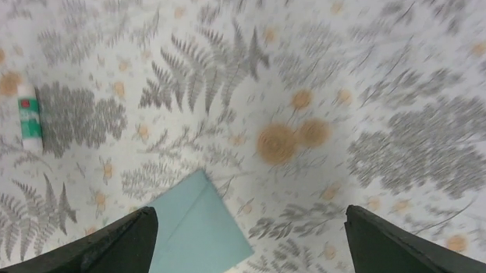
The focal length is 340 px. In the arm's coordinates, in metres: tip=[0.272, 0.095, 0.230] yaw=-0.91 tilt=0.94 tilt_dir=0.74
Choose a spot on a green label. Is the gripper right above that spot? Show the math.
Green label: pixel (30, 122)
Where the gripper would land: (276, 201)
Error right in the picture ≈ -0.281 m
Error up in the picture ≈ 0.093 m
Picture right, in the arm's axes = (cos(yaw), sin(yaw)) = (cos(-0.91), sin(-0.91)) = (0.614, -0.790)
Picture up, in the arm's axes = (-sin(yaw), cos(yaw)) = (0.790, 0.614)
Move = error right * picture right + error up * picture up = -0.281 * (0.614, -0.790) + 0.093 * (0.790, 0.614) = (-0.099, 0.279) m
Target = tip + move = (0.272, 0.095) + (-0.099, 0.279) = (0.173, 0.374) m
Distance to move = sqrt((-0.099)^2 + 0.279^2) = 0.296 m
Lined up (within 0.02 m)? 0.296 >= 0.02, so no
